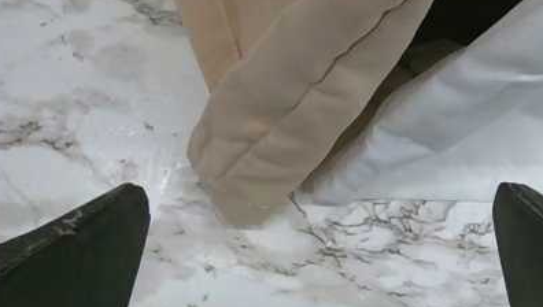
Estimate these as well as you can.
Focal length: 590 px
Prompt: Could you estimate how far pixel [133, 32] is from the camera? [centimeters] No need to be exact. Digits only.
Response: 34

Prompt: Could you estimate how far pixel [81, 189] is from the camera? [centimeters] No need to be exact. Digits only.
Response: 32

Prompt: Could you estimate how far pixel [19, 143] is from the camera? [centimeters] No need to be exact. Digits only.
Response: 33

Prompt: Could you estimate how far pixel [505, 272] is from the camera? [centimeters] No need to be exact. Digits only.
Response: 14

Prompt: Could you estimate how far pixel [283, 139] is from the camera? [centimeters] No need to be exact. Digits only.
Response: 23

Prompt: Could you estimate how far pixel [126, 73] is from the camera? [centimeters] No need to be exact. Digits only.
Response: 33

